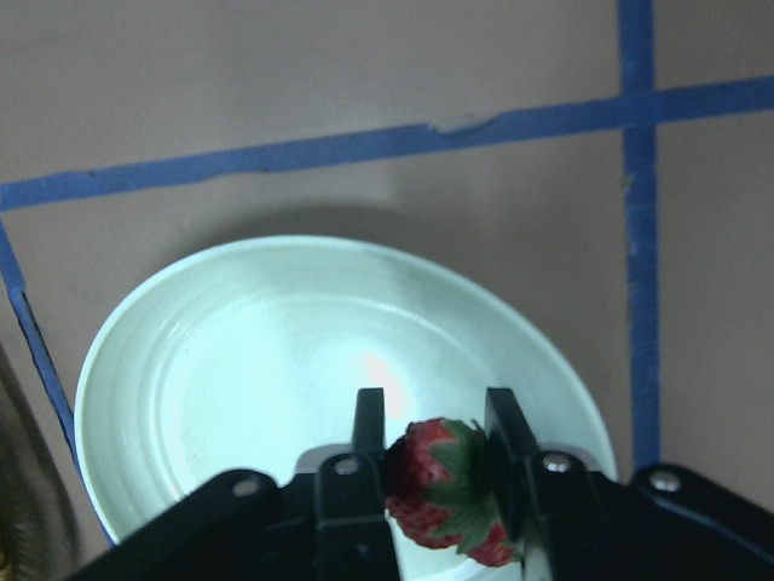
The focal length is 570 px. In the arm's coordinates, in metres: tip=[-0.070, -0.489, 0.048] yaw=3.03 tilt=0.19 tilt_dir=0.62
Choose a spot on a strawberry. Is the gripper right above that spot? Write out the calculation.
Strawberry: at (439, 496)
Spot straight below the gripper: (437, 425)
Error right in the picture: about 0.003 m
Error up in the picture: about -0.004 m
Picture right, in the arm's axes = (cos(yaw), sin(yaw)) = (cos(3.03), sin(3.03)) = (-0.994, 0.111)
Picture up, in the arm's axes = (-sin(yaw), cos(yaw)) = (-0.111, -0.994)
Move = error right * picture right + error up * picture up = 0.003 * (-0.994, 0.111) + (-0.004) * (-0.111, -0.994) = (-0.003, 0.004) m
New position = tip + move = (-0.070, -0.489) + (-0.003, 0.004) = (-0.073, -0.485) m
Distance to move = sqrt((-0.003)^2 + 0.004^2) = 0.005 m
Lined up (within 0.02 m)? 0.005 < 0.02, so yes
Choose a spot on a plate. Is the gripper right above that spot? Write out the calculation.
Plate: at (232, 362)
Spot straight below the gripper: (437, 425)
Error right in the picture: about -0.081 m
Error up in the picture: about -0.006 m (measured in the arm's xy plane; from this camera angle, the point appears above the landing spot)
Picture right, in the arm's axes = (cos(yaw), sin(yaw)) = (cos(3.03), sin(3.03)) = (-0.994, 0.111)
Picture up, in the arm's axes = (-sin(yaw), cos(yaw)) = (-0.111, -0.994)
Move = error right * picture right + error up * picture up = -0.081 * (-0.994, 0.111) + (-0.006) * (-0.111, -0.994) = (0.081, -0.003) m
New position = tip + move = (-0.070, -0.489) + (0.081, -0.003) = (0.011, -0.492) m
Distance to move = sqrt(0.081^2 + (-0.003)^2) = 0.081 m
Lined up (within 0.02 m)? 0.081 >= 0.02, so no
